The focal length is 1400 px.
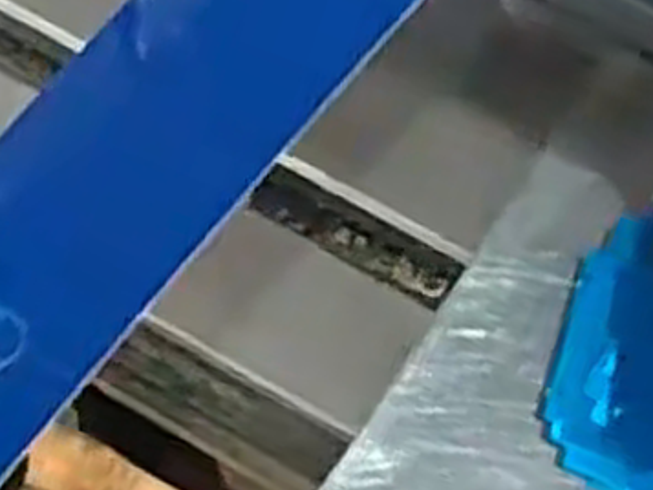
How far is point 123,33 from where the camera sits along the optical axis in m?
0.411

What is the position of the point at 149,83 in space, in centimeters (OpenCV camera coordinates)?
(-5.2, -4.7, 41.1)

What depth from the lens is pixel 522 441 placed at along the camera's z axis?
56.4cm

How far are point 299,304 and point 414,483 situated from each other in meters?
0.086

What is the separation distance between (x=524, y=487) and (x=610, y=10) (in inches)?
8.33

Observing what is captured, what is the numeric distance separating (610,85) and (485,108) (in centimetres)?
5.8

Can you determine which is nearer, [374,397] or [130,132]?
[130,132]

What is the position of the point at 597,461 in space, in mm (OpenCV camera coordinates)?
(108, 86, 557)

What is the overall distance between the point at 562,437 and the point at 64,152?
25.4cm

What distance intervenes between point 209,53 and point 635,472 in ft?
0.839

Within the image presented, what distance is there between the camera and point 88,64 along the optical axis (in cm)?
40.8

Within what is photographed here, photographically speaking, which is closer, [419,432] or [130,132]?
[130,132]

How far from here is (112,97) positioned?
15.96 inches

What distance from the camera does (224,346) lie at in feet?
1.854

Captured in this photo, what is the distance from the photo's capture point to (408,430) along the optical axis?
558 millimetres

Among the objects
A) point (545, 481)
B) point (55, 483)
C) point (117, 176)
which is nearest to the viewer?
point (117, 176)

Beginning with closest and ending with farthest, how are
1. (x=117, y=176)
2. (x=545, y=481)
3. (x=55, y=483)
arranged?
(x=117, y=176) < (x=545, y=481) < (x=55, y=483)

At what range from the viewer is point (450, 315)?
578mm

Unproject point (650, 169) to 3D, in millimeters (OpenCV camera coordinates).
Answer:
(141, -33, 609)

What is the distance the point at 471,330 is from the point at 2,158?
0.244 meters

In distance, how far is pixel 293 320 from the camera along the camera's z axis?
56.9 centimetres

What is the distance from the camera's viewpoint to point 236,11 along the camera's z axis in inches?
16.60

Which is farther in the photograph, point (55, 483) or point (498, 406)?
point (55, 483)
